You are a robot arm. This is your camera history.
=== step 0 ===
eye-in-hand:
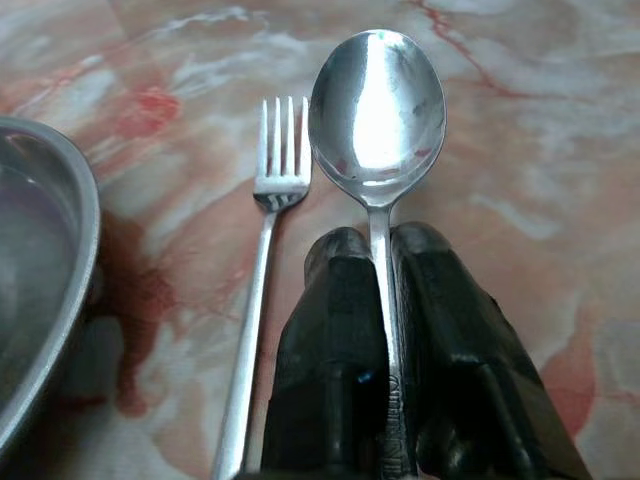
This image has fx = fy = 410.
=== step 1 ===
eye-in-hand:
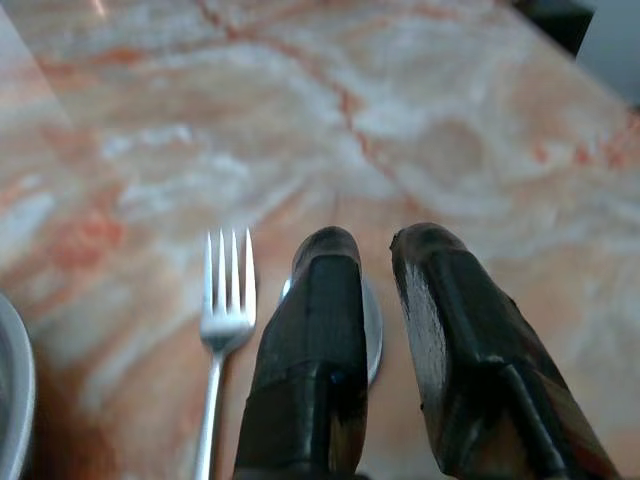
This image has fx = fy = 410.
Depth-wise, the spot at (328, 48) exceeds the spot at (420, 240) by 30.0 cm.
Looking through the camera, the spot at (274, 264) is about 19.4 cm away.
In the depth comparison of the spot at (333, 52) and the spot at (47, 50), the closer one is the spot at (333, 52).
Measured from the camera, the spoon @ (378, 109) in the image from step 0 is 12.1 cm away.
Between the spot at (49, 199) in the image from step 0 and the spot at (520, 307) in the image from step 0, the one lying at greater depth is the spot at (49, 199) in the image from step 0.
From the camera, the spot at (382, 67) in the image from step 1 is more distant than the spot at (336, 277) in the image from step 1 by 27.4 cm.
